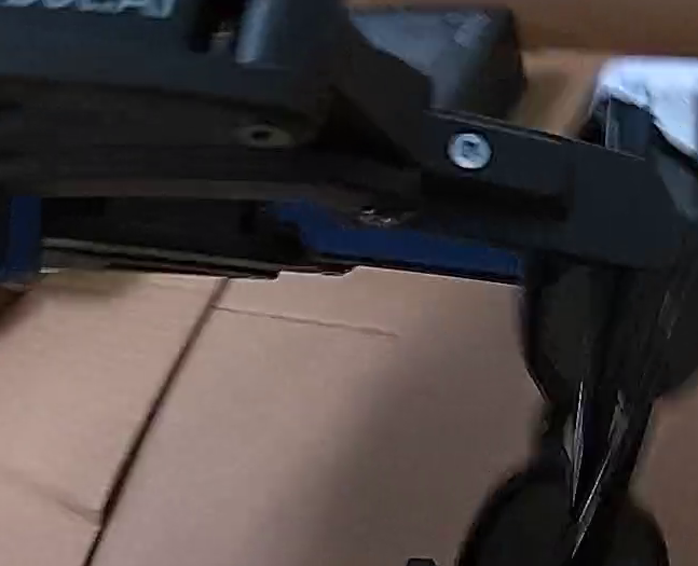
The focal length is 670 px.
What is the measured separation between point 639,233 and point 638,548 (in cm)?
5.9

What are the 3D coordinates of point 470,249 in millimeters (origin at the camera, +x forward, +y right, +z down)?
(131, 24, -7)

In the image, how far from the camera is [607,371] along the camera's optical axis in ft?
0.38

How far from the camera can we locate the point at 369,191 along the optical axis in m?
0.09

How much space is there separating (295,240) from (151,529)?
0.14 meters

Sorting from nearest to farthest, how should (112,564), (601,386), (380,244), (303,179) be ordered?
(303,179) < (601,386) < (380,244) < (112,564)

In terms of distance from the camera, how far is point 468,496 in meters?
0.18

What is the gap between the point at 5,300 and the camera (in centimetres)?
35.1

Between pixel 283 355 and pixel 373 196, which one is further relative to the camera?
pixel 283 355

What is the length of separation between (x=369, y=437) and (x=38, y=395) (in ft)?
0.61

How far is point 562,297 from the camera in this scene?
0.12 m

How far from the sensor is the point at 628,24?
10.42 inches

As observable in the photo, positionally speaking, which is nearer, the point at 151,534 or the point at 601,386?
the point at 601,386

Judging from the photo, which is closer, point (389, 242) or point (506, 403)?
point (389, 242)

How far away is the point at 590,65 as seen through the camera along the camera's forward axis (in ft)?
0.93

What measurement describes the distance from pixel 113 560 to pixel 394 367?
0.425ft

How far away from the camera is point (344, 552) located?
7.46 inches

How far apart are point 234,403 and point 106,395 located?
0.07m

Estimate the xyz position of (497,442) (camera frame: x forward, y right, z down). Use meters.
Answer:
(0.191, 0.044, 0.048)

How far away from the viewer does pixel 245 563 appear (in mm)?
201

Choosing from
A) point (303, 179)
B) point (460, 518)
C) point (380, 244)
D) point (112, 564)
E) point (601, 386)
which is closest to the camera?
point (303, 179)

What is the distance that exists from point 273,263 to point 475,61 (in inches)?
5.57

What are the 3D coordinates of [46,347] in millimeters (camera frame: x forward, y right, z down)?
(317, -158, 26)
